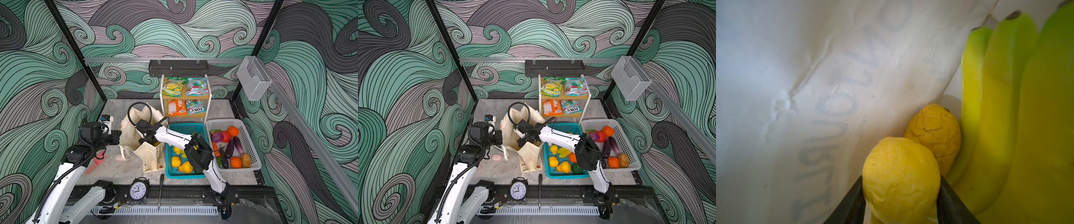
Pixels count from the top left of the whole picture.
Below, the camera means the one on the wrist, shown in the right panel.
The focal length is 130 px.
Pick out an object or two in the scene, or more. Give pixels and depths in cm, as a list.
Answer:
- wrinkled orange-yellow fruit [934,136]: 9.7 cm
- lemon [898,164]: 7.2 cm
- bag [813,77]: 5.9 cm
- bananas [1002,97]: 7.8 cm

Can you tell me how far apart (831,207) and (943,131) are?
0.110 meters

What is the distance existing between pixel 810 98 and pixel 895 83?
0.053 m

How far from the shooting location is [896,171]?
0.070 meters

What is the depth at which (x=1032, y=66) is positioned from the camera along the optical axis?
0.066 m

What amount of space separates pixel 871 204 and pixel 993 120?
0.294 feet

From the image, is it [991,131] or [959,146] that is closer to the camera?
[991,131]

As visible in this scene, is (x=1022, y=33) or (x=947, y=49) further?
(x=947, y=49)

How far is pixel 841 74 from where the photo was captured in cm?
6.7

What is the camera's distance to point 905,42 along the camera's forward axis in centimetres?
8.0

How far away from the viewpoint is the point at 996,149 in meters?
0.082

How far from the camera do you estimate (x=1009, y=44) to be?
72 millimetres

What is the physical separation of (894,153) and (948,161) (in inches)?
2.05

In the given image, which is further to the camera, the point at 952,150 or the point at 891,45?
the point at 952,150

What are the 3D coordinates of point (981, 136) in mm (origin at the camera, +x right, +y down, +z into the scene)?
(59, 18, 92)

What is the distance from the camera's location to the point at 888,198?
6.8cm

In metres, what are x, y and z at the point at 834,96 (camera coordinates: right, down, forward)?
(-0.037, -0.008, 0.072)

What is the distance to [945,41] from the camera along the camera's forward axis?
3.81 inches
